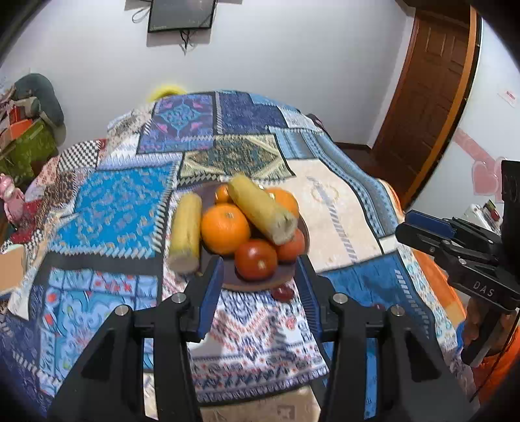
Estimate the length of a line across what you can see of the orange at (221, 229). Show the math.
Physical size: about 5.9 cm
Endpoints: (205, 244), (241, 212)
Size in the image = sqrt((241 - 205)^2 + (244 - 212)^2) = 48 px
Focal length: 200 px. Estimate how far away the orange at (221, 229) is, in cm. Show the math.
Distance = focal length * physical size / size in the image = 200 * 5.9 / 48 = 24.6 cm
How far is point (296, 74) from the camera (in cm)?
128.5
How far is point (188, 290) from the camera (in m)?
0.086
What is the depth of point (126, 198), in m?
0.295
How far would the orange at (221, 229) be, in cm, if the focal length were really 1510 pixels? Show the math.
Distance = focal length * physical size / size in the image = 1510 * 5.9 / 48 = 185.6 cm
